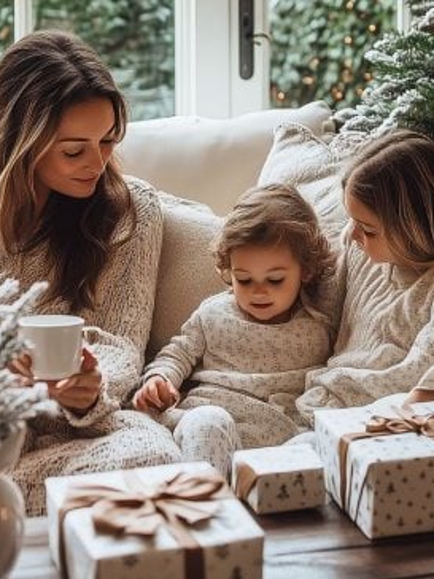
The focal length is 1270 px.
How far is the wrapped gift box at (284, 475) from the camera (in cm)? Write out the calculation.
Endpoints: (230, 480), (324, 480)
Actual size: about 12.5 cm
Size in the image = 324 - 230 = 94 px
Distance from the camera = focal length * actual size / size in the image = 1270 * 12.5 / 94 = 168.9 cm
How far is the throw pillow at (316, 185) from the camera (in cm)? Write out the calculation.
Endpoints: (354, 133), (330, 241)
Actual size: about 22.5 cm
Size in the image = sqrt((354 - 330)^2 + (241 - 133)^2) = 111 px
Distance from the camera = focal length * actual size / size in the image = 1270 * 22.5 / 111 = 257.4 cm
